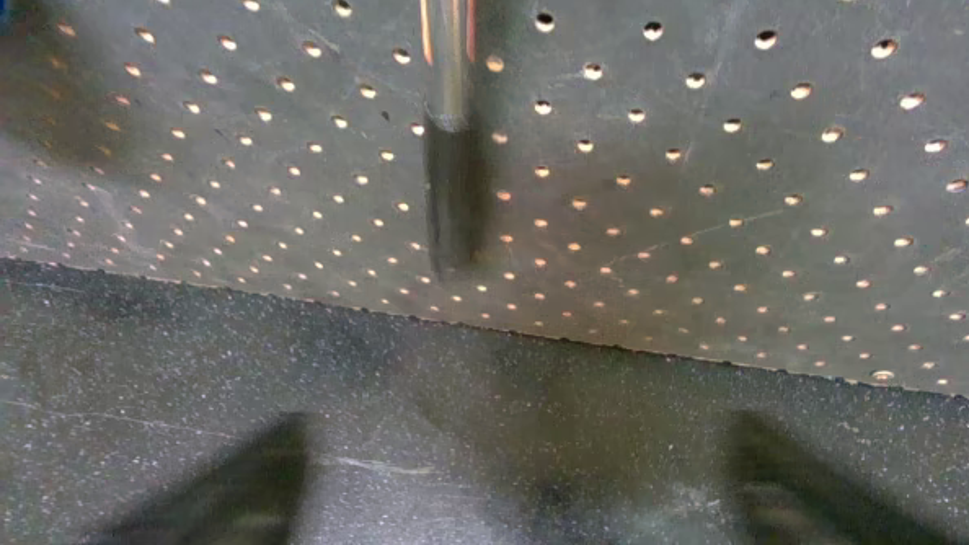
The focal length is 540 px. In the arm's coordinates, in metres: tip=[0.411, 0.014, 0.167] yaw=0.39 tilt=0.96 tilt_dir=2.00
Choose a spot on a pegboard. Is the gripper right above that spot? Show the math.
Pegboard: pixel (759, 118)
Spot straight below the gripper: (540, 482)
Offset right in the picture ~ 0.064 m
Offset up in the picture ~ 0.085 m
Picture right, in the arm's axes = (cos(yaw), sin(yaw)) = (cos(0.39), sin(0.39)) = (0.925, 0.380)
Picture up, in the arm's axes = (-sin(yaw), cos(yaw)) = (-0.380, 0.925)
Move = offset right * picture right + offset up * picture up = 0.064 * (0.925, 0.380) + 0.085 * (-0.380, 0.925) = (0.027, 0.103) m
Goal = tip + move = (0.411, 0.014) + (0.027, 0.103) = (0.438, 0.117) m
Length of the move = sqrt(0.027**2 + 0.103**2) = 0.106 m
Lined up (within 0.02 m)? 0.106 >= 0.02, so no
